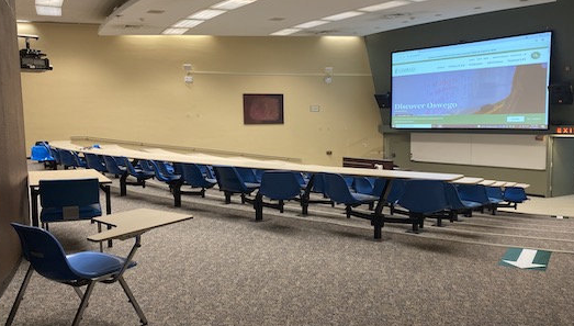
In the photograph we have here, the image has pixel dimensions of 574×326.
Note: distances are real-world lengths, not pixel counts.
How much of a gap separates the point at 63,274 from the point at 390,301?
2114 millimetres

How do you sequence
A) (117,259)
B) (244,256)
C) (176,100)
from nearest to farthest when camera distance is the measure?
(117,259) → (244,256) → (176,100)

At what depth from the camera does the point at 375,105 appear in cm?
1535

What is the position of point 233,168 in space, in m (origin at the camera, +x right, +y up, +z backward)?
(-0.74, -0.08, -5.97)

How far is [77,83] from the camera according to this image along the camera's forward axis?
12.6 metres

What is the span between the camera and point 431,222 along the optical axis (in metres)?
6.16

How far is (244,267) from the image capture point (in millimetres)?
3846

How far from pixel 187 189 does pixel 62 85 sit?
6.58 meters

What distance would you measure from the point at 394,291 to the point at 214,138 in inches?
442

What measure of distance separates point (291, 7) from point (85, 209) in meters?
7.20

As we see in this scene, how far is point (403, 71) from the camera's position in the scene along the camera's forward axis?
13.6 m

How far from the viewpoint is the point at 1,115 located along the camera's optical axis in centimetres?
363

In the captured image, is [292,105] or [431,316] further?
[292,105]

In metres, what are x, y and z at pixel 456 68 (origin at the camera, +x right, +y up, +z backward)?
(4.87, 2.72, -12.41)

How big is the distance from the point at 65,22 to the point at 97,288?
37.3 ft

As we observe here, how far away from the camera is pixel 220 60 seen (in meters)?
13.8

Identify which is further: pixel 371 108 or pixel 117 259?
pixel 371 108

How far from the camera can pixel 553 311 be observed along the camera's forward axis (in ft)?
9.46

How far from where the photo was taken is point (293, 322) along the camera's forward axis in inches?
109

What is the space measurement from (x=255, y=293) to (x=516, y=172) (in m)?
10.8

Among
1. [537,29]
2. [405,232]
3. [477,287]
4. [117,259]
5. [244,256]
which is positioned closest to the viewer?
[117,259]

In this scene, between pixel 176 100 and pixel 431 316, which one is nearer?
pixel 431 316

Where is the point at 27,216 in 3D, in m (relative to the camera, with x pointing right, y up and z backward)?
(-2.73, -0.57, -4.55)
